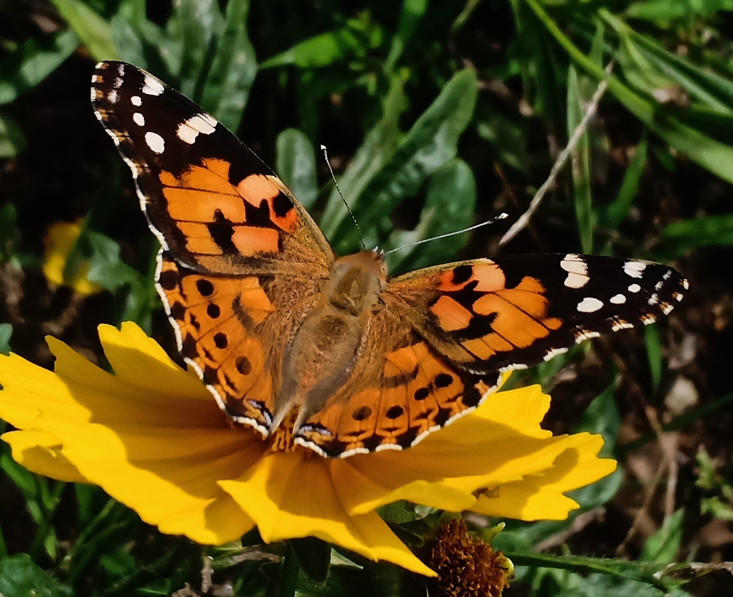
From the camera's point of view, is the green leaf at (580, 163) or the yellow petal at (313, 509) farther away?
green leaf
